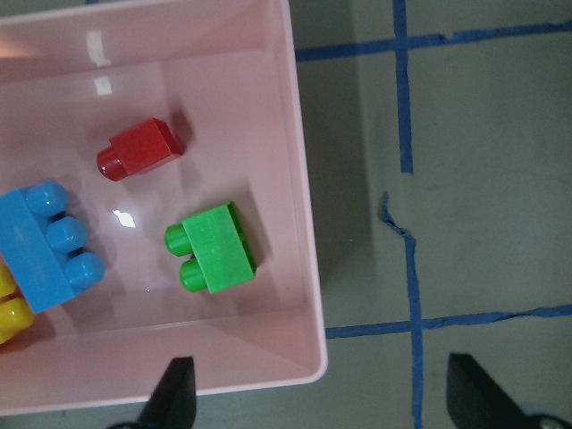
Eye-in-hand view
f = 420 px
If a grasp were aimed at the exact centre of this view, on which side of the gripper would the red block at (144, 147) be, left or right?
left
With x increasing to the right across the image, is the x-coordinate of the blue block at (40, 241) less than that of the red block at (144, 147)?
yes
